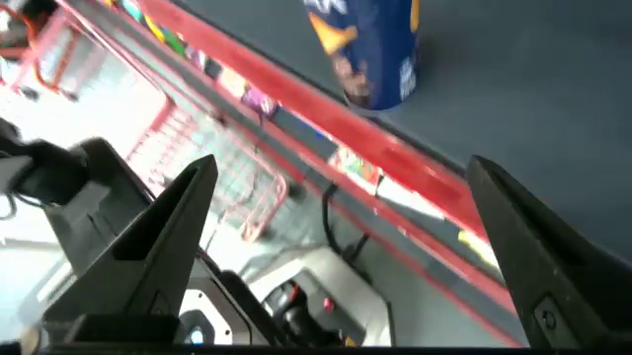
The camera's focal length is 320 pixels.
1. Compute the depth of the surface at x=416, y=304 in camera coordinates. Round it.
107 centimetres
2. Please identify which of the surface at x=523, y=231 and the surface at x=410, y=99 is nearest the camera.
the surface at x=523, y=231
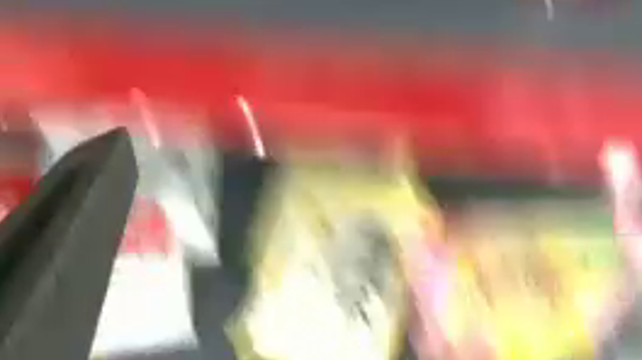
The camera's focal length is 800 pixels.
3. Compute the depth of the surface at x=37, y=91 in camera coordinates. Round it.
37 centimetres
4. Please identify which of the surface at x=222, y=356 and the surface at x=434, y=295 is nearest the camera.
the surface at x=434, y=295
